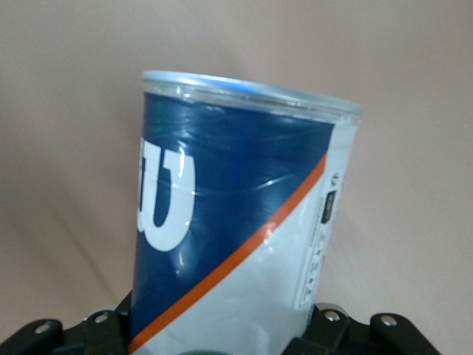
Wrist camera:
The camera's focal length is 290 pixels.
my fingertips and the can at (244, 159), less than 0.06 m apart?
no

